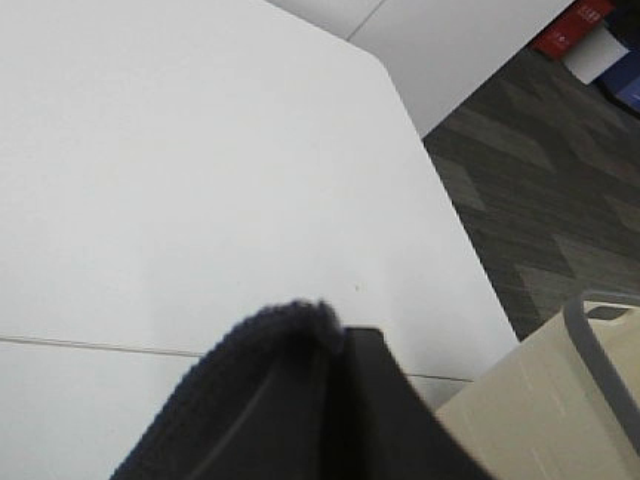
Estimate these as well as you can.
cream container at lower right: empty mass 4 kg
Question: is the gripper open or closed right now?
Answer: Looks closed

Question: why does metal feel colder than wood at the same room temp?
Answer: Metal conducts heat away from your skin faster than wood does.

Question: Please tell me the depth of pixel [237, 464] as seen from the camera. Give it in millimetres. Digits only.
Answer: 80

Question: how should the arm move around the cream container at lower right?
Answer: Go slowly and clear its rim

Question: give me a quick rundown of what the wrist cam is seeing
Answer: A large white surface with a thin seam across it fills most of the view, with a dark, blurry fuzzy-edged shape at the bottom. A cream bin or box with a grey rim is at the lower right. Past the edge there's a grey patterned floor, with red, white and blue items in the top right corner.

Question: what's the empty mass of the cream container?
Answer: The cream container's empty mass is 4 kg.

